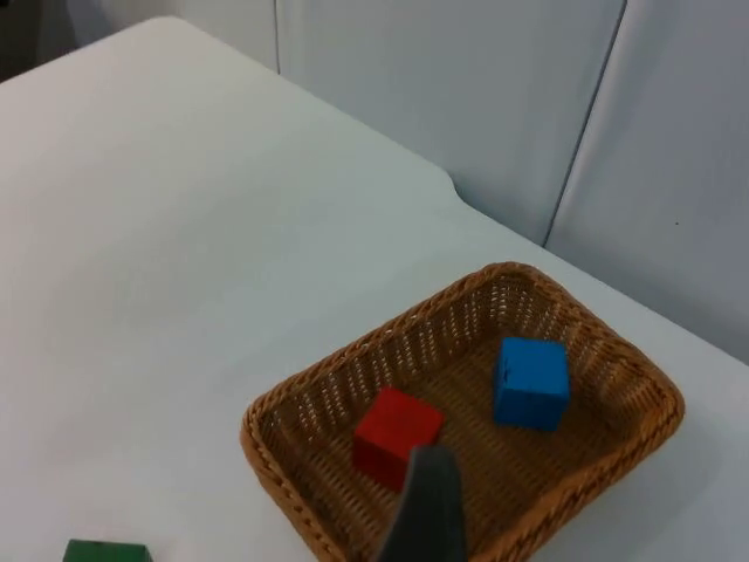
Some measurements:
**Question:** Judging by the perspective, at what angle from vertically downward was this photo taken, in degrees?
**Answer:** 43 deg

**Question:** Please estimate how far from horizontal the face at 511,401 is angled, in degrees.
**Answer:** 90 deg

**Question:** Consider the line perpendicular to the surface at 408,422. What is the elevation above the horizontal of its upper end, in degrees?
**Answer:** 89 deg

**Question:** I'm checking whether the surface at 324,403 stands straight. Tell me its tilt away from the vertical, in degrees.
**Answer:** 16 deg

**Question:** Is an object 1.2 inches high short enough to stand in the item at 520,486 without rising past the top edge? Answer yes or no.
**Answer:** yes

